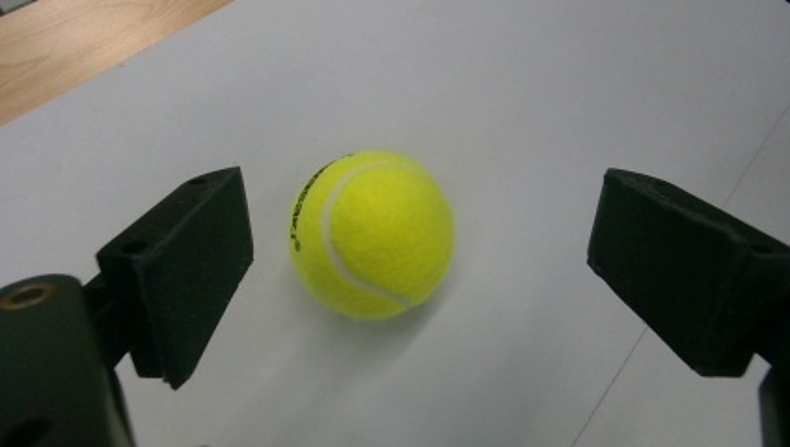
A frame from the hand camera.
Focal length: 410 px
For a 3 in opening, is the tennis ball near 373,233 narrow enough? -> Yep
Tell me which of the tennis ball near 373,233 and the table near 559,112 is more distant from the lens. -> The table
